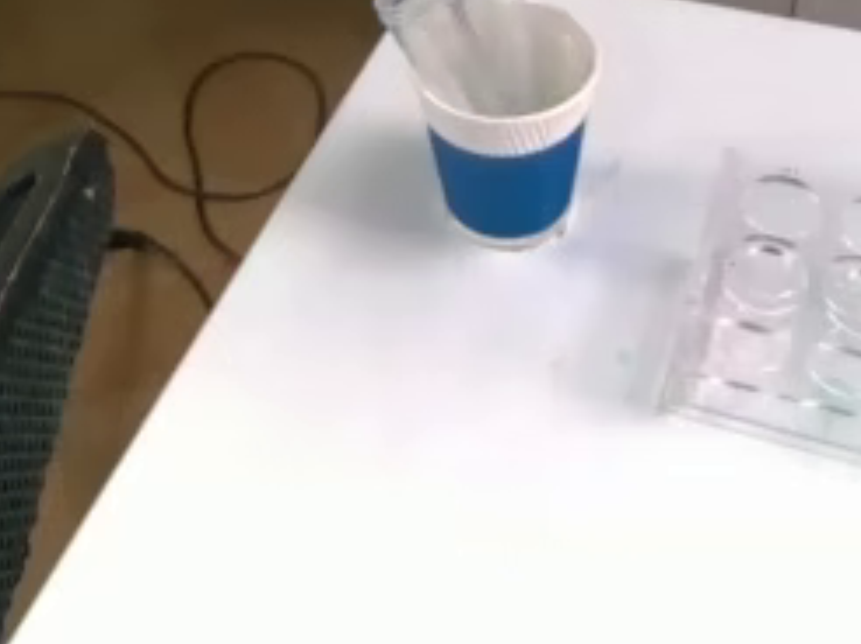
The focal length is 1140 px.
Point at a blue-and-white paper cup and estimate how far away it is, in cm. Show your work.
Position in the image: (505, 159)
Endpoints: (425, 109), (583, 139)
Span in the image = √((583 - 425)² + (139 - 109)²) = 161 px
Real span ≈ 6.7 cm
Depth = focal length · real span / span in the image = 1140 · 6.7 / 161 = 47.4 cm
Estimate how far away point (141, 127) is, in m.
1.69
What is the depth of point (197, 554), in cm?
43.4
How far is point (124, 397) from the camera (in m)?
1.37
